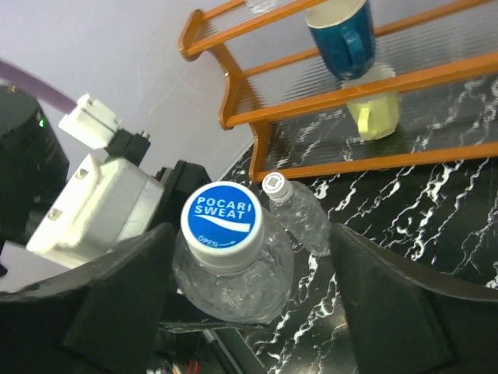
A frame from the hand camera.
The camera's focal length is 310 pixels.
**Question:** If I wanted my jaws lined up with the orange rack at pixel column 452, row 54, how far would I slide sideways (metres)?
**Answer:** right 0.28 metres

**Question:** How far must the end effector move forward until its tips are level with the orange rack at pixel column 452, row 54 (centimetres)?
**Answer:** 33 centimetres

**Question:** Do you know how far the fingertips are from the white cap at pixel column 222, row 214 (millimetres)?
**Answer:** 46 millimetres

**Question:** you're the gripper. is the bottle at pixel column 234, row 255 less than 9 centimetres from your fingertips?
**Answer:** yep

